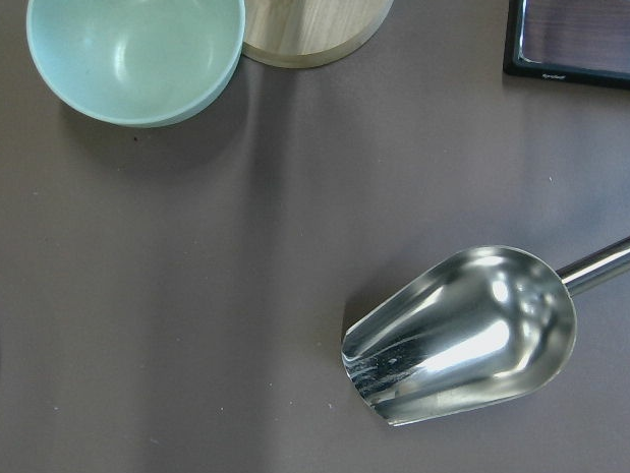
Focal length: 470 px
Along the camera's viewing axis, the green bowl seen at 135,51 is 0.34 m out.
Looking through the camera, the point at 330,109 is about 0.34 m away.
The real-world distance between the point at 219,437 and the green bowl seen at 135,51 is approximately 0.28 m.
From the viewpoint of this photo, the point at 483,187 is 0.34 m away.
The Euclidean distance from the point at 338,66 to the point at 166,111 measures 0.13 m.
